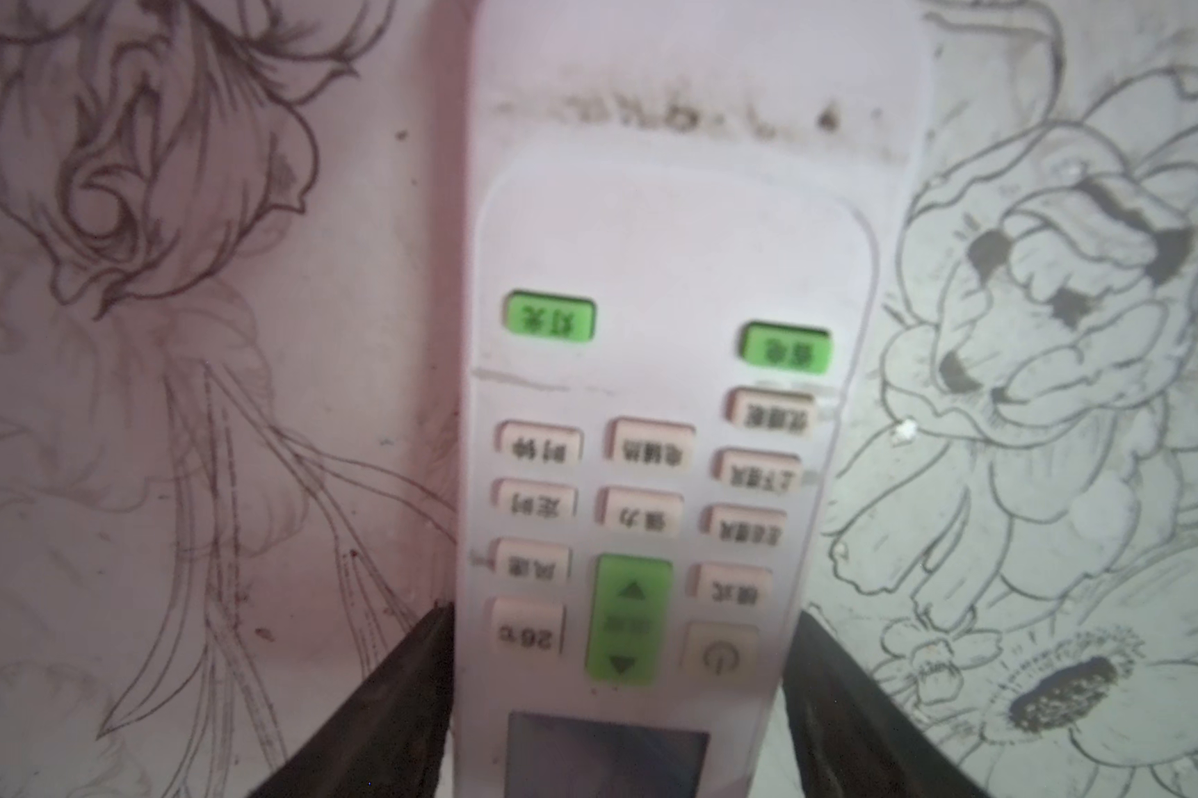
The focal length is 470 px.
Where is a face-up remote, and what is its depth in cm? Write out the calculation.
Pixel: (671, 252)
Edge pixels: (462, 376), (853, 384)
Apparent size = sqrt((853 - 462)**2 + (384 - 376)**2) = 391 px
True size ~ 5.2 cm
Depth = focal length * true size / apparent size = 470 * 5.2 / 391 = 6.3 cm
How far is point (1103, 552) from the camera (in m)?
0.090
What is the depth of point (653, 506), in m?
0.067
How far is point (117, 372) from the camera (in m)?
0.082
